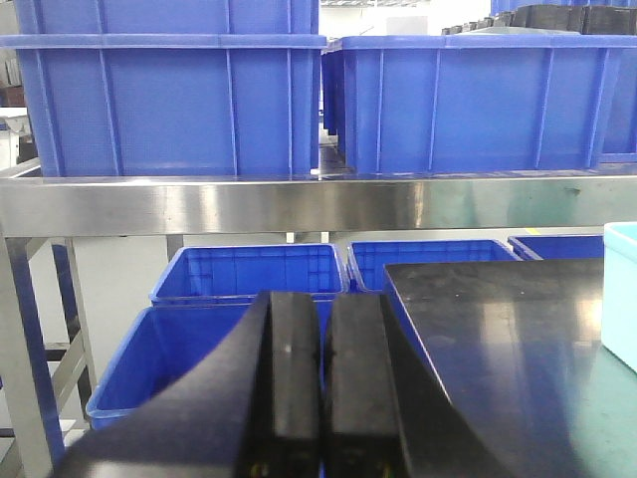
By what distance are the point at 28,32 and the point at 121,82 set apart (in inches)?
4.21

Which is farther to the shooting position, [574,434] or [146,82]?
[146,82]

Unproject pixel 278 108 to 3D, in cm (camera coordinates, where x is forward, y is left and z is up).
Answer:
(57.6, 3.4, 12.7)

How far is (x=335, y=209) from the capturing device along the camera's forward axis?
1.842 feet

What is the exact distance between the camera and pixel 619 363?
390 millimetres

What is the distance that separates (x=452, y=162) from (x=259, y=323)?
56.9 centimetres

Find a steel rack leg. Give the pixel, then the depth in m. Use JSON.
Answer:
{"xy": [25, 330], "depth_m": 0.569}

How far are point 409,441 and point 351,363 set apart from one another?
2.3cm

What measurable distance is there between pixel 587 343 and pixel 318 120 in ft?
1.217

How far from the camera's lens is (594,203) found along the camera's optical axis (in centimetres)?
57.6

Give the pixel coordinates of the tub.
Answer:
[622, 289]

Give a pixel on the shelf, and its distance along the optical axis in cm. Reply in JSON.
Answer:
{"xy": [300, 204], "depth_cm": 55.8}

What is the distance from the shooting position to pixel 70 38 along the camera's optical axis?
52.2cm

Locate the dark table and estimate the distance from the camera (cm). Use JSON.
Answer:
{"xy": [498, 330], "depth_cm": 44.4}

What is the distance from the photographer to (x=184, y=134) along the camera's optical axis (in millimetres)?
576

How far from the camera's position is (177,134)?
57.5cm

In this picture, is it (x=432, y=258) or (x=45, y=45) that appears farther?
(x=432, y=258)

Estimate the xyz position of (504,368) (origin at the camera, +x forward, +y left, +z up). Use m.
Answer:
(0.389, -0.154, -0.120)

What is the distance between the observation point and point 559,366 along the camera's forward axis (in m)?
0.390

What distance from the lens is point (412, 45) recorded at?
1.877ft

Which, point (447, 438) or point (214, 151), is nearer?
point (447, 438)
